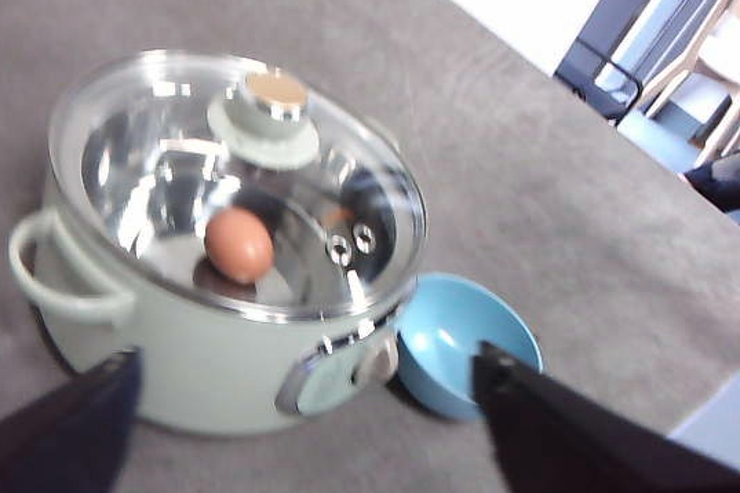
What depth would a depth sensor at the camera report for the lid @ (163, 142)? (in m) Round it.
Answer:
Roughly 0.46 m.
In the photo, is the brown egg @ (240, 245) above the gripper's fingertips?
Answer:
Yes.
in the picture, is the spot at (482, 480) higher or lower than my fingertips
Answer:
Lower.
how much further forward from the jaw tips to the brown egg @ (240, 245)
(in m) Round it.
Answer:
Roughly 0.29 m.
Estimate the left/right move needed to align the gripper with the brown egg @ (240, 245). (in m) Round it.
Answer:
Left by 0.05 m.
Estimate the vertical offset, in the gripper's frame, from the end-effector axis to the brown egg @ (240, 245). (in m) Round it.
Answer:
Down by 0.09 m.
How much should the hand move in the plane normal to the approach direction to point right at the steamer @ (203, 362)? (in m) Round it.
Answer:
Left by 0.06 m and down by 0.11 m.
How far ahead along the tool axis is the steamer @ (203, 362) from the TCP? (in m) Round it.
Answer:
Roughly 0.18 m.
